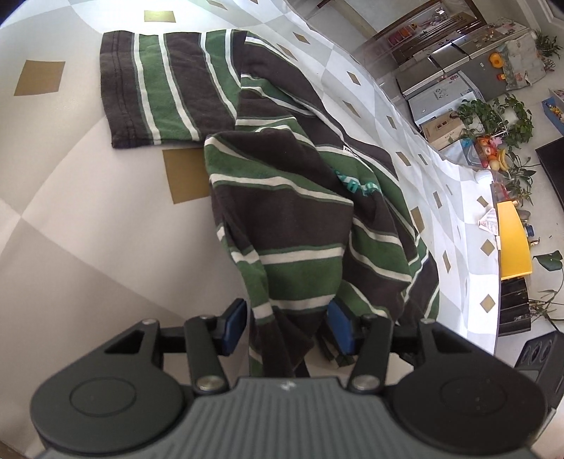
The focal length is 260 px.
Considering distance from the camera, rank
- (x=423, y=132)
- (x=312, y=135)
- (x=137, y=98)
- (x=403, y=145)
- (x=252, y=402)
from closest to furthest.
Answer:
(x=252, y=402) → (x=137, y=98) → (x=312, y=135) → (x=403, y=145) → (x=423, y=132)

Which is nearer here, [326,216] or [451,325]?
[326,216]

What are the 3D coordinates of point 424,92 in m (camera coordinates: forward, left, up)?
(2.069, -1.383, 1.528)

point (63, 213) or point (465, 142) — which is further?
point (465, 142)

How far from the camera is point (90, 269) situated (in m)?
0.114

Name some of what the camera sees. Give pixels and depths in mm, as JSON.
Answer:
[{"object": "checked cloth", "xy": [88, 197], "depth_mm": 123}, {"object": "striped shirt", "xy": [299, 212], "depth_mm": 181}]

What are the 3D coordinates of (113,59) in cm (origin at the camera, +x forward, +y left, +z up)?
(15.0, 15.4, 16.3)

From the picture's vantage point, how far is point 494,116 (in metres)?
1.478

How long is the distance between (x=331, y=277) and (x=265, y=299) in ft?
0.187

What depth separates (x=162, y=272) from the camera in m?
0.142

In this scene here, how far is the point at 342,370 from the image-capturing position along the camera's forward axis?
21.0 centimetres

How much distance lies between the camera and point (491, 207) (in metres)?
0.730

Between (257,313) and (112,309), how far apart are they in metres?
0.080

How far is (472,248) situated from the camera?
712mm

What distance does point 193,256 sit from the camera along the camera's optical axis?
15.9 centimetres

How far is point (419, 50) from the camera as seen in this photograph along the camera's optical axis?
2742 millimetres

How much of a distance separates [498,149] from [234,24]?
2.154 m

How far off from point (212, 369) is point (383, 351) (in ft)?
0.171
